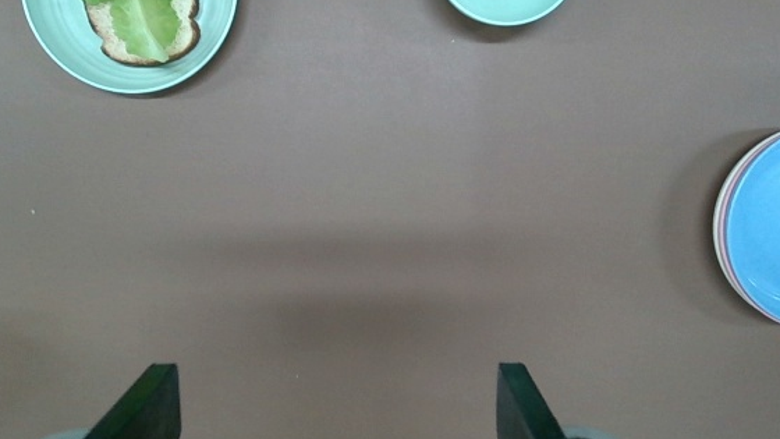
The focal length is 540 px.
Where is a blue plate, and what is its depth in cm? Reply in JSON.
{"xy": [769, 218], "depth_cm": 52.6}
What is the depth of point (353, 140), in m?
0.527
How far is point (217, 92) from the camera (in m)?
0.524
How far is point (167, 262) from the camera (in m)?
0.535
